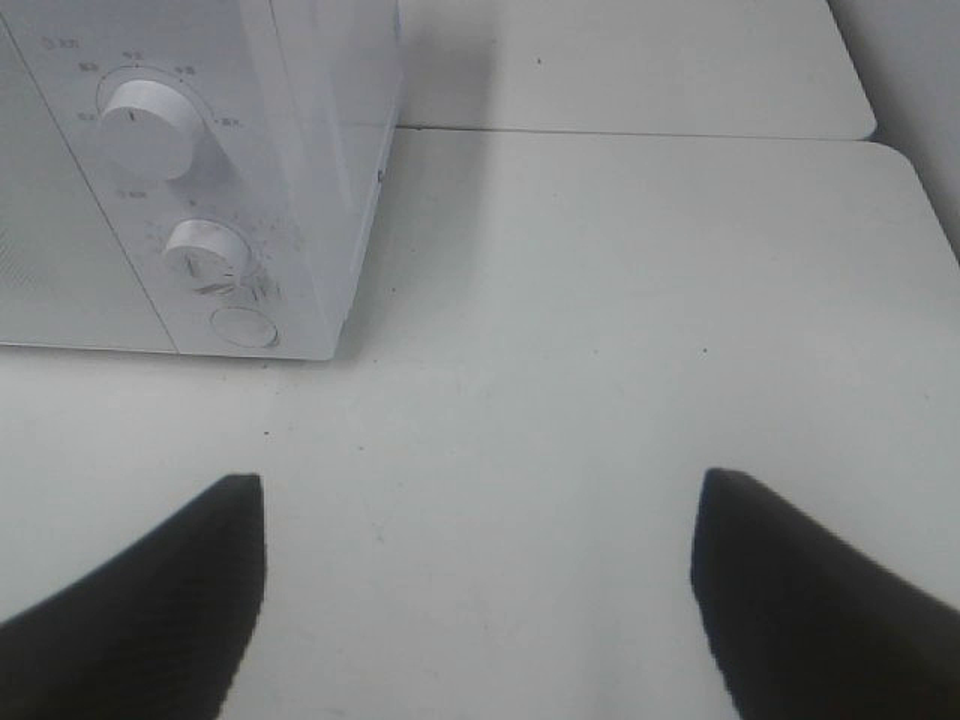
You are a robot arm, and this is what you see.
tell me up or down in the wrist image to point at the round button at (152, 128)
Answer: up
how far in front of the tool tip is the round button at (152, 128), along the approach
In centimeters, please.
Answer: 20.4 cm
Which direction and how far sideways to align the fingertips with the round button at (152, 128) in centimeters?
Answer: left by 12.3 cm
